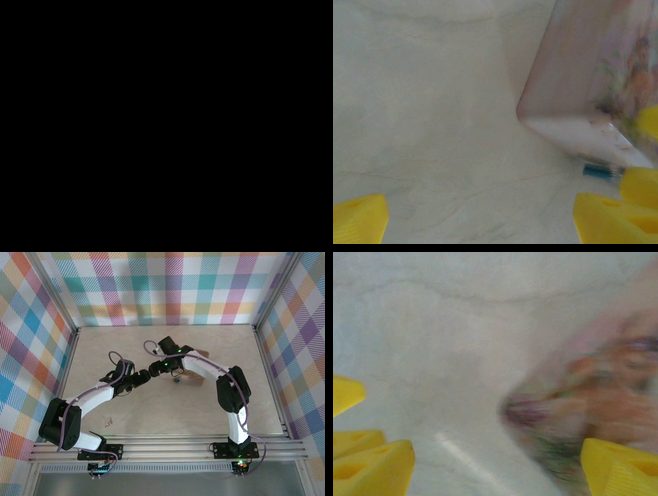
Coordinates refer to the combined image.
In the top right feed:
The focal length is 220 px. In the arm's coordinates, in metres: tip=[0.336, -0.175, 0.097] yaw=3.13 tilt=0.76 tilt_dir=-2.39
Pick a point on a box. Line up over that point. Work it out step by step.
Box: pixel (592, 72)
Where the gripper would land: (418, 175)
Offset right in the image ≈ 0.092 m
Offset up in the image ≈ 0.072 m
Image right, in the arm's axes = (cos(yaw), sin(yaw)) = (cos(3.13), sin(3.13)) = (-1.000, 0.012)
Image up, in the arm's axes = (-sin(yaw), cos(yaw)) = (-0.012, -1.000)
Move = offset right · image right + offset up · image up = 0.092 · (-1.000, 0.012) + 0.072 · (-0.012, -1.000) = (-0.093, -0.071) m
Goal = tip + move = (0.336, -0.175) + (-0.093, -0.071) = (0.243, -0.246) m
Distance to move = √((-0.093)² + (-0.071)²) = 0.117 m
Lined up to begin with (within 0.02 m)? 0.117 ≥ 0.02, so no
